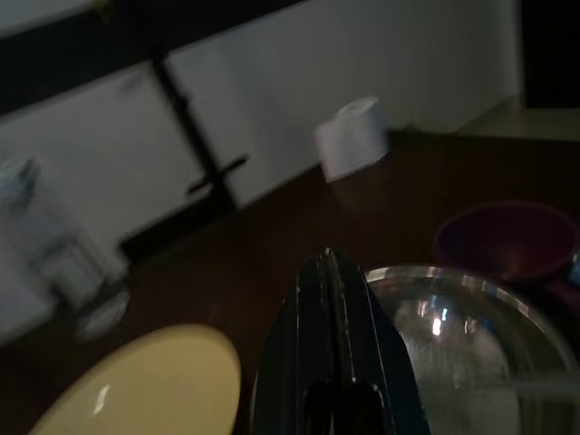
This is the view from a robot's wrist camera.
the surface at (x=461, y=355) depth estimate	20.5cm
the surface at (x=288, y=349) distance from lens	7.2cm
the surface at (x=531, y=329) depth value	19.9cm
